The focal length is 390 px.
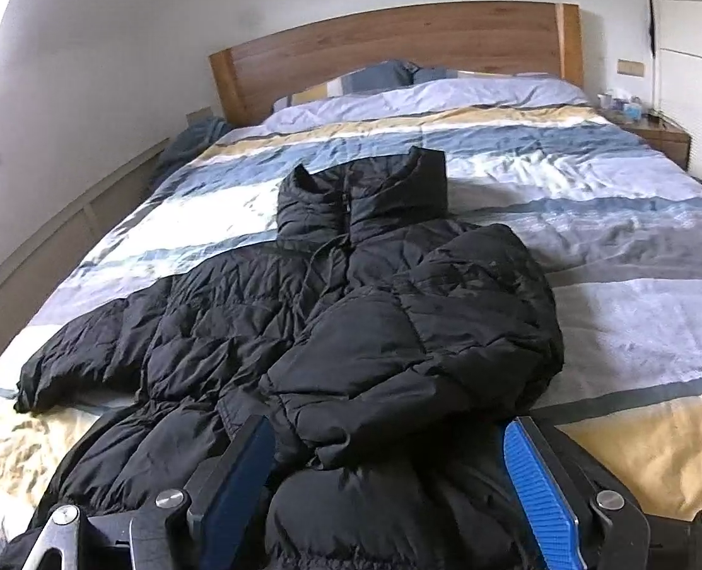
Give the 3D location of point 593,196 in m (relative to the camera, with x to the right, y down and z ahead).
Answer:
(0.452, -0.179, 0.618)

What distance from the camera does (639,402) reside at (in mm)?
284

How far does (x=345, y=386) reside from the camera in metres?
0.294

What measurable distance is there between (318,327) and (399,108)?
4.385ft

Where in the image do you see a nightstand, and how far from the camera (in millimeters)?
[653,133], 1281 millimeters

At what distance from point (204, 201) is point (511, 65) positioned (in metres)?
1.518

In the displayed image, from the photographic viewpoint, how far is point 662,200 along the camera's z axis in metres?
0.567

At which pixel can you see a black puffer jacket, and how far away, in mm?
[381, 331], 317 mm

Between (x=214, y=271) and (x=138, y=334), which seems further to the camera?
(x=214, y=271)

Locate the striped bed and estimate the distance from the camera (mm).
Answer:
[697,426], 241 mm

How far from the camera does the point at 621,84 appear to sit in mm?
1494

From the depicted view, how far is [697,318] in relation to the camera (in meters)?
0.333

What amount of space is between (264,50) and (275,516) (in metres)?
2.011

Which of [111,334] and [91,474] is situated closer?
[91,474]

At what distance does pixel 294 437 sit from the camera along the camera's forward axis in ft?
0.898

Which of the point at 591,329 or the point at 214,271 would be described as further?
the point at 214,271

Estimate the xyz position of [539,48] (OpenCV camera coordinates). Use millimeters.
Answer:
(864, -1172, 1462)

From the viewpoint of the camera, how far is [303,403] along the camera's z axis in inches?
11.57

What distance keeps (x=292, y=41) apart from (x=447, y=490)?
77.90 inches

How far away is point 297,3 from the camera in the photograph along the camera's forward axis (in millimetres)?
1545

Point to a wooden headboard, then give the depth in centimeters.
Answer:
(400, 48), 159.6 centimeters
